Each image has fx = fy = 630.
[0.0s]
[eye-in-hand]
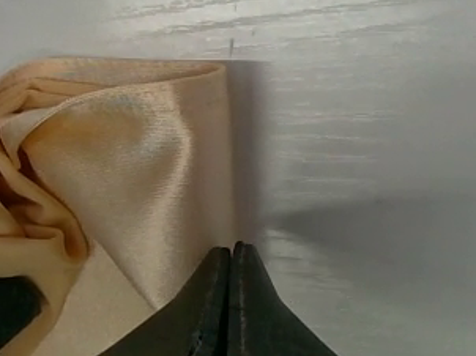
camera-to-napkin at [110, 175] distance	15.7 centimeters
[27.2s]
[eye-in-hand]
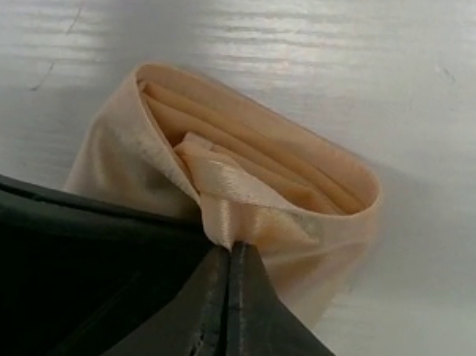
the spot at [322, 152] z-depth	17.4 centimeters
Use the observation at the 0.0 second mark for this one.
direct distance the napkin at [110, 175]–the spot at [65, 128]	1.8 centimeters
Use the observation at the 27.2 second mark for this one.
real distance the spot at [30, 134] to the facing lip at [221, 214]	8.5 centimeters
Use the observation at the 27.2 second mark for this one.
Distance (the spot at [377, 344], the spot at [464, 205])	4.9 centimeters
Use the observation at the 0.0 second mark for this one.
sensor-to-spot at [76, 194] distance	16.3 centimeters
